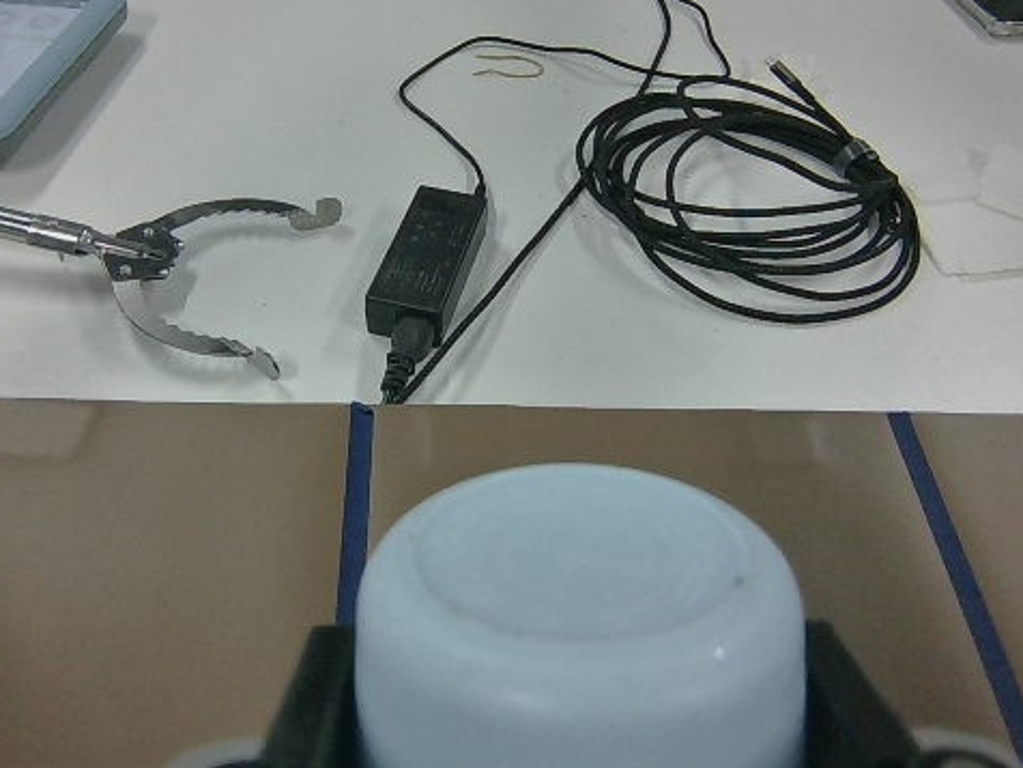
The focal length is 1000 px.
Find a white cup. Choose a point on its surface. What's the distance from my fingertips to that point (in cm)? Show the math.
Where the fingertips would meet: pixel (567, 672), depth: about 16.0 cm
White cup: pixel (583, 633), depth: about 11.4 cm
Forward = object depth - fingertip depth = 11.4 - 16.0 = -4.6 cm
Right of the fingertips: about -0.2 cm
Down from the fingertips: about -2.1 cm
Distance = sqrt(forward^2 + right^2 + down^2) = sqrt((-4.6)^2 + (-0.2)^2 + (-2.1)^2) = 5.1 cm
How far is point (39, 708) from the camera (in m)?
0.34
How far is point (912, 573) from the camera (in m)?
0.39
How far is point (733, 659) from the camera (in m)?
0.11
